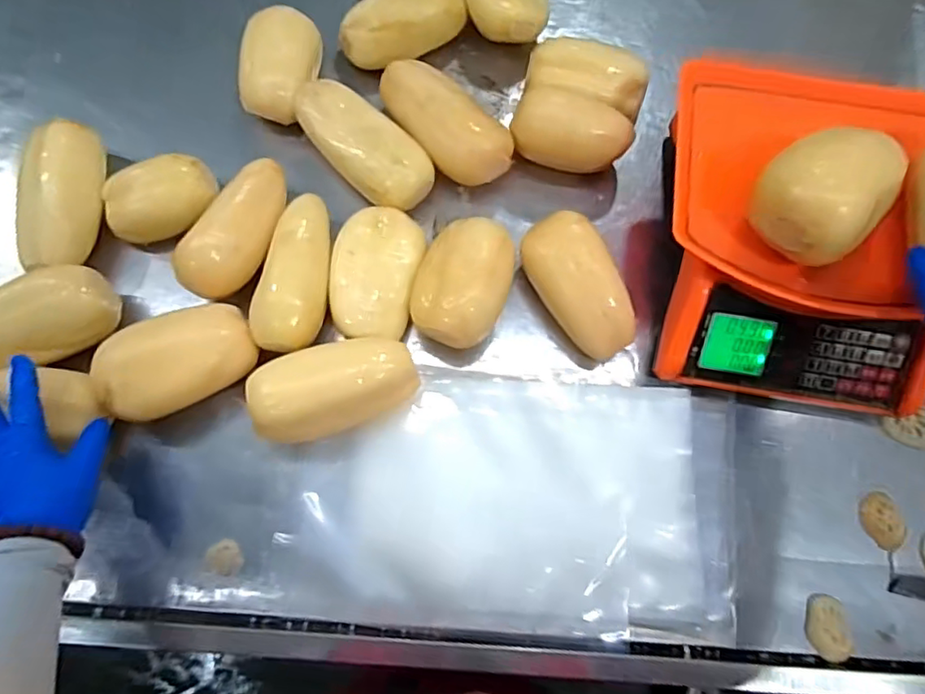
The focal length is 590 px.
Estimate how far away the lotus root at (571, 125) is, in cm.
61.3
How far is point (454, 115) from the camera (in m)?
0.594
